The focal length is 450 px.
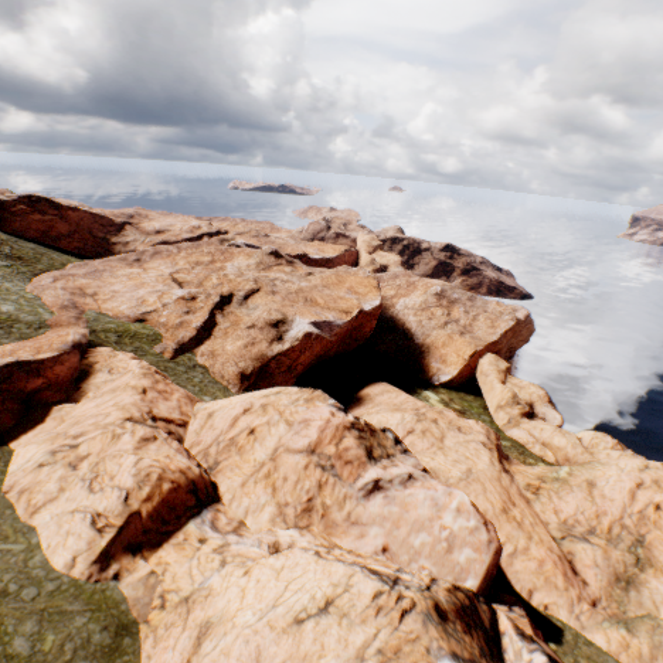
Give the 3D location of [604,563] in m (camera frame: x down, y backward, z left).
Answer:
(13.25, -27.22, -15.79)

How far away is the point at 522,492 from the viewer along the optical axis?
3184cm

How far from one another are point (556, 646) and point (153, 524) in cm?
1886

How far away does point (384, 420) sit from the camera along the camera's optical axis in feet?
123

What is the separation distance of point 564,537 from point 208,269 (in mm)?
51257

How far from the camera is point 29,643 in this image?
1494 cm

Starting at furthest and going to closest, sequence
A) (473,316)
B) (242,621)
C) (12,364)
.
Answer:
(473,316)
(12,364)
(242,621)

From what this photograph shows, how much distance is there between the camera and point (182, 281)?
185ft

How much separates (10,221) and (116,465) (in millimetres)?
56161

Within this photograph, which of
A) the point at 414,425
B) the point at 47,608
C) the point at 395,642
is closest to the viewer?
the point at 395,642

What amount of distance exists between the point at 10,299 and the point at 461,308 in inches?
2192

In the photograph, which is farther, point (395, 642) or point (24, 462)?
point (24, 462)

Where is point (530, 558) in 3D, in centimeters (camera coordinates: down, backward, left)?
(1237, -2596, -1097)

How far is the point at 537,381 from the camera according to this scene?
62.7 meters

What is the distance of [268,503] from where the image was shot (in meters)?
22.9

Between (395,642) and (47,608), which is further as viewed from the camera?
(47,608)

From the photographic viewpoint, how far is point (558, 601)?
24.4 m

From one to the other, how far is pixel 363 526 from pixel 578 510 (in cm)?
1681

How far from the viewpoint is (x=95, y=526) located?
18998 mm

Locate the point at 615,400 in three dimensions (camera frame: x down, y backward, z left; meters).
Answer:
(8.81, -59.79, -37.35)

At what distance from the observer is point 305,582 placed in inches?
582

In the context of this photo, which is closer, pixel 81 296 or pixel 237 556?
pixel 237 556

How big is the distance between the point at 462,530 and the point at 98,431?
18795 millimetres
